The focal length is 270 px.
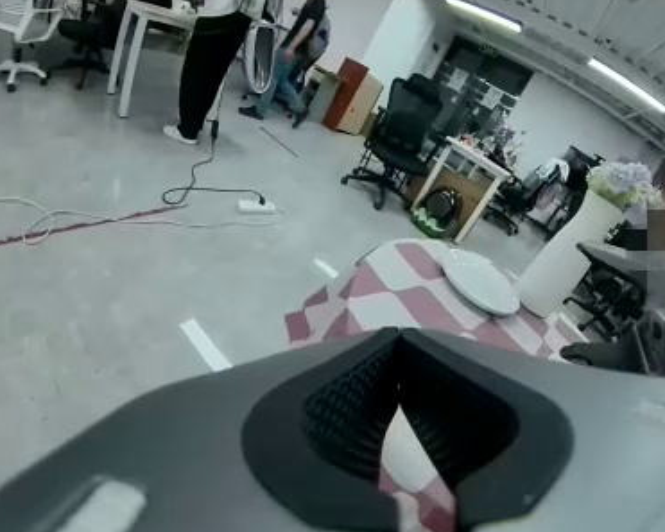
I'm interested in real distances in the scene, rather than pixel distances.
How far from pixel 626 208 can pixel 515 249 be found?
2.951 meters

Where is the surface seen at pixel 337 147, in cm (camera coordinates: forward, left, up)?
(290.4, -2.4, 133.0)

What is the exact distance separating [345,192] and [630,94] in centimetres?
463.4

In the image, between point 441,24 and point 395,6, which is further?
point 441,24

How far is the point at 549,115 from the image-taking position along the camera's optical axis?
3196 millimetres

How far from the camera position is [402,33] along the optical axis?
2.934 meters

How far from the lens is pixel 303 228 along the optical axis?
151.1cm

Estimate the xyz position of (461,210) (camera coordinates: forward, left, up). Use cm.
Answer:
(204.6, -106.3, 43.9)

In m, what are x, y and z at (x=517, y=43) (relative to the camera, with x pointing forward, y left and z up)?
(2.918, -3.046, 3.757)

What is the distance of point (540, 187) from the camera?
2.683 meters

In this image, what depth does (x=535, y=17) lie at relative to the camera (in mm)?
1938

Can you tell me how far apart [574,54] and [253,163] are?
181.94 inches

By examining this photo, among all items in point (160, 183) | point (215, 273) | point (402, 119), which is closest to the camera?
point (215, 273)

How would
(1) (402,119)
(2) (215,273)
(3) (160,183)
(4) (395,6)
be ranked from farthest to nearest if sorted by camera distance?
1. (4) (395,6)
2. (1) (402,119)
3. (3) (160,183)
4. (2) (215,273)

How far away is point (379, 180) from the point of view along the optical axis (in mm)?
2188

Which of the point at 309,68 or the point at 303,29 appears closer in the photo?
the point at 303,29

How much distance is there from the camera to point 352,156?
2.867m

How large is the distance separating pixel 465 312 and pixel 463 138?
226.7 centimetres

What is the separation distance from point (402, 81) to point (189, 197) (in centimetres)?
183.0

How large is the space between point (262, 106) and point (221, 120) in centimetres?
66.2

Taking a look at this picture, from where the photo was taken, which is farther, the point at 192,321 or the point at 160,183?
the point at 160,183

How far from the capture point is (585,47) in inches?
68.87

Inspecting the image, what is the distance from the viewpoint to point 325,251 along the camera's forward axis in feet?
4.679
